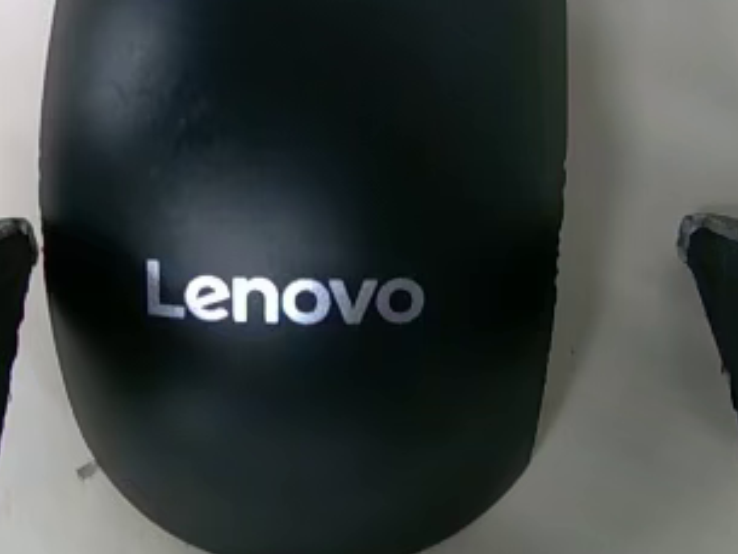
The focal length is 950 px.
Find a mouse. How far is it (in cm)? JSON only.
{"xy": [306, 97], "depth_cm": 8.8}
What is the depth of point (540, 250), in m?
0.090
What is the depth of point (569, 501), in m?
0.098
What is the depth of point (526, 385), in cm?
9.1
